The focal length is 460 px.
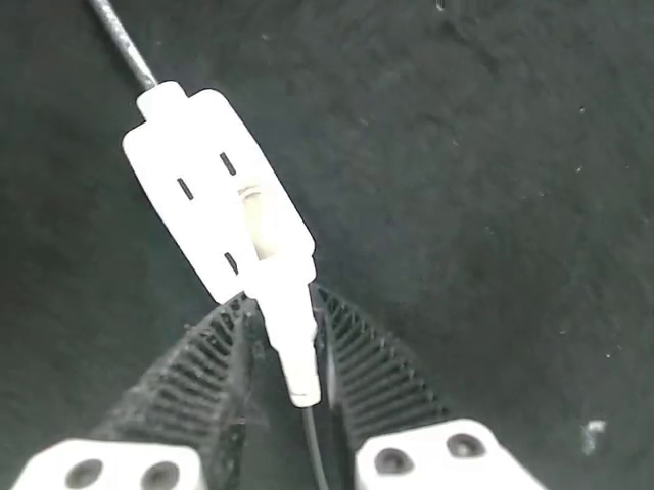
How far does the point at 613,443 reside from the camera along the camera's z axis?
0.545 ft

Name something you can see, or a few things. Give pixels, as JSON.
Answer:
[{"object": "socket", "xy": [209, 188]}]

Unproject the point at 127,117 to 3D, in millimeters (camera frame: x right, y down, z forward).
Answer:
(-52, -32, 126)

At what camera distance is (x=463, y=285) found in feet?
0.490

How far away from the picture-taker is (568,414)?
161 millimetres

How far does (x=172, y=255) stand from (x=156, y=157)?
0.099 feet

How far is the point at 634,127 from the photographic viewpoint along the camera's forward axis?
15.8cm

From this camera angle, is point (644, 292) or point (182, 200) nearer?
point (182, 200)

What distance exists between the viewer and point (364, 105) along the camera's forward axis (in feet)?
0.454

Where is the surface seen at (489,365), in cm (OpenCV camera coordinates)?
(5.6, 4.2, 15.3)

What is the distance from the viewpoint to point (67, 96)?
0.122 meters

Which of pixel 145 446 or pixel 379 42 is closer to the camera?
pixel 145 446

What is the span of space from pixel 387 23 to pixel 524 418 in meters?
0.135

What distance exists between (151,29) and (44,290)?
0.249 feet

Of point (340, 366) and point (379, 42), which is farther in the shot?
point (379, 42)

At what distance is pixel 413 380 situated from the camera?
0.092 meters

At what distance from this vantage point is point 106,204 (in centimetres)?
12.6

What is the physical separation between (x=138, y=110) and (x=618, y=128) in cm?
15.3
